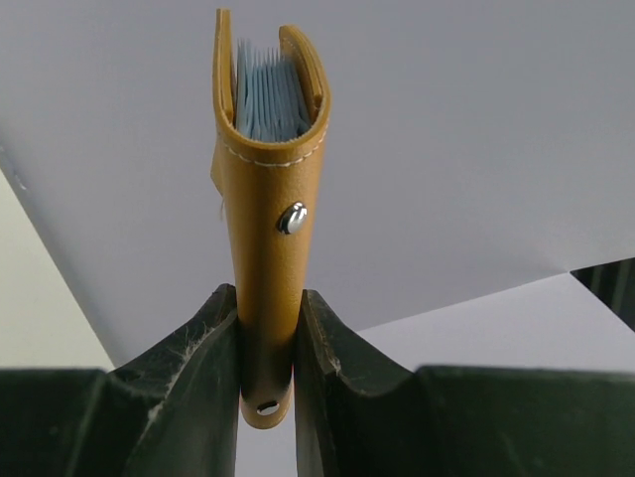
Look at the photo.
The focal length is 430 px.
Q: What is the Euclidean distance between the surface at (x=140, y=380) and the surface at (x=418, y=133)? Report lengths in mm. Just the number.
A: 728
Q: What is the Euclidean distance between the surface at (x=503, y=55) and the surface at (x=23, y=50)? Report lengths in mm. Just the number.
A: 716
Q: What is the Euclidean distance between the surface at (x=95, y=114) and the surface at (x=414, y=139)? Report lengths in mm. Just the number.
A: 511
